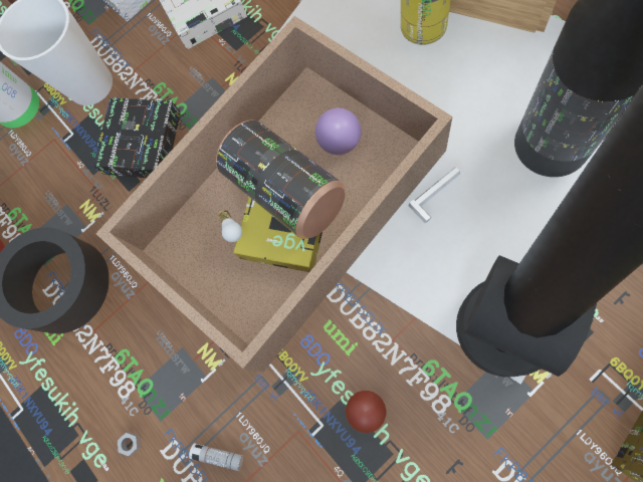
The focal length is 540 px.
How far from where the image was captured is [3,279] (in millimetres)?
558

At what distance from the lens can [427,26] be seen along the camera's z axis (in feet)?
1.906

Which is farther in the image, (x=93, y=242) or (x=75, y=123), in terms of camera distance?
(x=75, y=123)

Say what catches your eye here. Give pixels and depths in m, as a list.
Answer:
- battery [216,457]: 0.512 m
- ball [366,411]: 0.482 m
- box [136,137]: 0.605 m
- can [280,179]: 0.495 m

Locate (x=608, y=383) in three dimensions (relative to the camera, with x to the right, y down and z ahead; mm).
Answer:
(263, 131, 495)

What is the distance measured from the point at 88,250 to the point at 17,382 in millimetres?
160

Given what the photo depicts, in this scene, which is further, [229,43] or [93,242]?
[229,43]

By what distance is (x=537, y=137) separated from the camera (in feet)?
1.652

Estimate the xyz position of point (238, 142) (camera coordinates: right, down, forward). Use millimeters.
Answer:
(-80, -95, 518)

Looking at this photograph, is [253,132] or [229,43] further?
[229,43]

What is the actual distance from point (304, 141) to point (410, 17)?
172 mm

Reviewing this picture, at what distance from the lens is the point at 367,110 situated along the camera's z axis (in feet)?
1.970

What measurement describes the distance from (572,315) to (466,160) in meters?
0.258

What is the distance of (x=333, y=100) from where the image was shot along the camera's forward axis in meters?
0.610

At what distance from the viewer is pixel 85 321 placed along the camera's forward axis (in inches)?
22.77

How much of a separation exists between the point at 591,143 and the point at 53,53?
1.744ft

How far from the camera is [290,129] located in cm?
60.7

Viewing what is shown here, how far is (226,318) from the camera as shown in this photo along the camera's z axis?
558 mm
